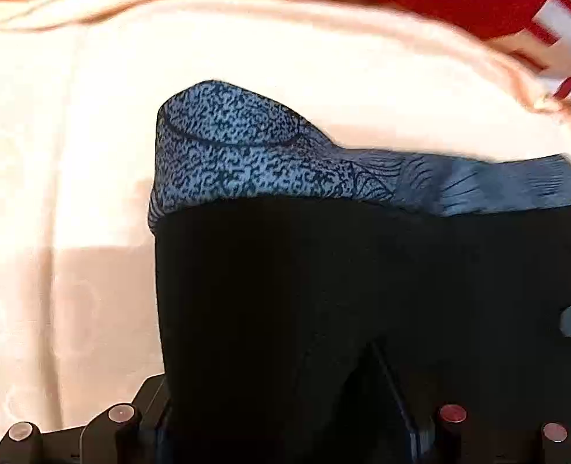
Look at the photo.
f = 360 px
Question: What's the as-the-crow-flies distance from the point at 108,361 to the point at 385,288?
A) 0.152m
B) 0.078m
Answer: A

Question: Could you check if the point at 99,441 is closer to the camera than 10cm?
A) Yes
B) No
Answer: A

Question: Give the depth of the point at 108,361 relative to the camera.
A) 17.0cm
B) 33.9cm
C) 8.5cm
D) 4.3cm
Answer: A

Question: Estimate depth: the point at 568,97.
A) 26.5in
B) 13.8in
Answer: B

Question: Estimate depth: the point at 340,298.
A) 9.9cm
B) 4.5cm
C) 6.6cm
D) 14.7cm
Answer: A

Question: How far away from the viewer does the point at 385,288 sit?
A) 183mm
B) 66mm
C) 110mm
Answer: C

